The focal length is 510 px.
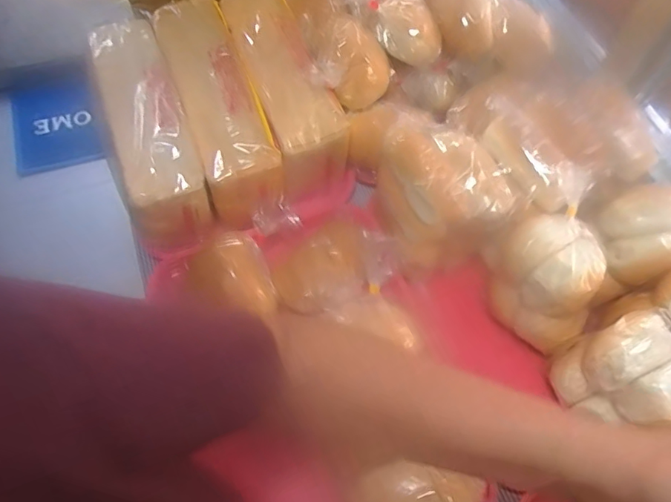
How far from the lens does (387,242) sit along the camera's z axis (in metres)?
0.611

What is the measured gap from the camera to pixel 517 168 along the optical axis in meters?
0.570

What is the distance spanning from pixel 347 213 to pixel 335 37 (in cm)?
22.8

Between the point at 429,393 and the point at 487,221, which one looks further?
the point at 487,221

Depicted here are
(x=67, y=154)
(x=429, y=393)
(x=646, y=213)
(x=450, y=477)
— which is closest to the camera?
(x=429, y=393)

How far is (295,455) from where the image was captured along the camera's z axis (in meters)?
0.534

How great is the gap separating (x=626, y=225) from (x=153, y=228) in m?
0.541

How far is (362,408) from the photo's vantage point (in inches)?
12.46

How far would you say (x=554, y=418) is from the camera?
0.263 meters

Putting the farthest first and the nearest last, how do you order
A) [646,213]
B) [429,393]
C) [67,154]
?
[67,154], [646,213], [429,393]

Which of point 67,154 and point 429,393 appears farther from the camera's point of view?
point 67,154

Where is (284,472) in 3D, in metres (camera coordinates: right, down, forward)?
(-0.054, 0.234, 0.536)

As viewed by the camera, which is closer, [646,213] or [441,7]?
[646,213]

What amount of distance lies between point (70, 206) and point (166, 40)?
105.9 cm

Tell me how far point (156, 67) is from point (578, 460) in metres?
0.677

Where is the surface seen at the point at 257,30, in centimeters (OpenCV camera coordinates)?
(-10.9, -30.7, 70.7)

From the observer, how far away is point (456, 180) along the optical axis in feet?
1.732

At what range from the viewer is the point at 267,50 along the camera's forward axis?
0.702m

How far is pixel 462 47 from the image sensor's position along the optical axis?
67.6cm

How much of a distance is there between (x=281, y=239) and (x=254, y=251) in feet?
0.214

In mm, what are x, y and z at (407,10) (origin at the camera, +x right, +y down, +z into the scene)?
(93, -312, 657)

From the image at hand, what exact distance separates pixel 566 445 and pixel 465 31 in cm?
56.2

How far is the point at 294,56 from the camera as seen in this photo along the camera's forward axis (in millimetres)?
678
